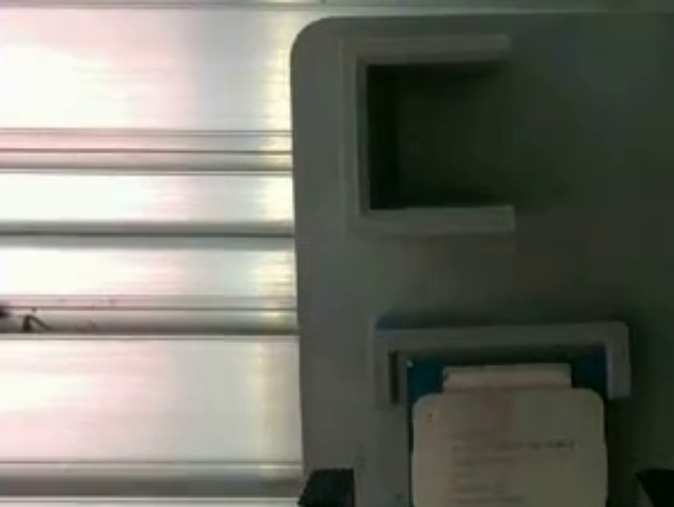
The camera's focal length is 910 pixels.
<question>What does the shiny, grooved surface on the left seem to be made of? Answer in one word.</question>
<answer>Metal</answer>
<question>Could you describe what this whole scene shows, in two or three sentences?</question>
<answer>A shiny, grooved silvery surface fills the left side, and a dark grey plate with a rounded corner covers the right. The plate has two raised, bracket-shaped frames, the upper one empty and the lower one holding a pale, rounded-corner piece with faint markings over something blue. Dark tips poke in at the bottom edge, probably the gripper's fingers.</answer>
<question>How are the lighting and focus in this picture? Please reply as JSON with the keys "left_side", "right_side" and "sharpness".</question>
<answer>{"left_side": "bright with strong glare", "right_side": "dim and shadowed", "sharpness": "somewhat soft"}</answer>
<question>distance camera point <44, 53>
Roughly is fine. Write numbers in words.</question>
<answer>two hundred twenty millimetres</answer>
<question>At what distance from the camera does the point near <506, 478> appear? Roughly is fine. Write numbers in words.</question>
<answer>two hundred three millimetres</answer>
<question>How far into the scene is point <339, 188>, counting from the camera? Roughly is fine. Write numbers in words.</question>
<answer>two hundred twelve millimetres</answer>
